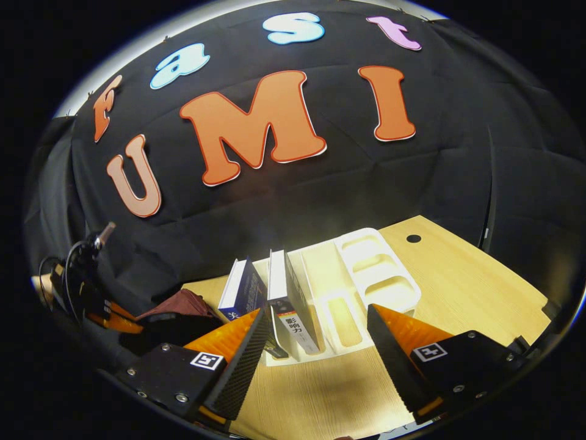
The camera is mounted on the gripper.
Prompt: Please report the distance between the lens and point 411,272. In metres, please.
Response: 0.496 m

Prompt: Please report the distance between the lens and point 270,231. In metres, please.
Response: 0.672 m

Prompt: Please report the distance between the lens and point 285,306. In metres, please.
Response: 0.268 m

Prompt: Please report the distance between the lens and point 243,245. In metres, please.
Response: 0.699 m

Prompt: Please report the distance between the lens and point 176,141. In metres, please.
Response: 0.468 m

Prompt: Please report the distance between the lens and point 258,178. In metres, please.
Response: 0.559 m

